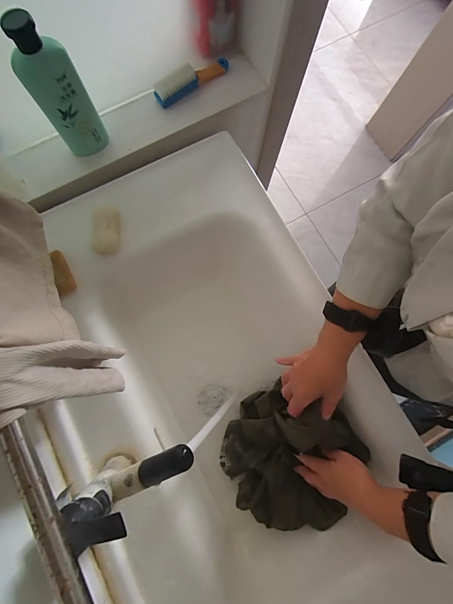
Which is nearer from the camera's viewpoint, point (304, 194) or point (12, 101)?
point (12, 101)

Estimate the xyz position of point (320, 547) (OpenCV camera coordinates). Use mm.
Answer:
(152, 399, 498)

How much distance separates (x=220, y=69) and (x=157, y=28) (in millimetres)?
137

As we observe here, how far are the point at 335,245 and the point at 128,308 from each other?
3.663ft

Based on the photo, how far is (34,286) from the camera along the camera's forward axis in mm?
320

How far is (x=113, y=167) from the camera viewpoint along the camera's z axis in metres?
0.52

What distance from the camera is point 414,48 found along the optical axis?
1543 mm

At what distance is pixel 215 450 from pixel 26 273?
1.480 ft

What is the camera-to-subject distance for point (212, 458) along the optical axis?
1.836 feet

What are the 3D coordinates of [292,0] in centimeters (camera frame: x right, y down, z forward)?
(9.4, -43.5, 39.9)

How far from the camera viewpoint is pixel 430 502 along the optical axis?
355mm

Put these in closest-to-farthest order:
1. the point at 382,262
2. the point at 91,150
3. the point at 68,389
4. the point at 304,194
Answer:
the point at 68,389 < the point at 382,262 < the point at 91,150 < the point at 304,194

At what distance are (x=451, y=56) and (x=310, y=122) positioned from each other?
57.1 cm

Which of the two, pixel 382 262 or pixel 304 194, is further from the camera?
pixel 304 194

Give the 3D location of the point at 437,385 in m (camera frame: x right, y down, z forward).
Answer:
(0.309, 0.122, 0.442)

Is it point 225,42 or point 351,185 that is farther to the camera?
point 351,185

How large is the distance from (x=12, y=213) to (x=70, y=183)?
201 mm

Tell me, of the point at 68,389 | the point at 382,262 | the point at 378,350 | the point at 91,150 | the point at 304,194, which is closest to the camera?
the point at 68,389

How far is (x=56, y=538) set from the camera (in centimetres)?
21.1

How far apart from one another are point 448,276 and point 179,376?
0.47 m

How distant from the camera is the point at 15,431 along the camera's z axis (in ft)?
0.72

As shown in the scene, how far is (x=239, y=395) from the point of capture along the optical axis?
1.942ft

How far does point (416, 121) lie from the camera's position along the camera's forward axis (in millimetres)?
1262
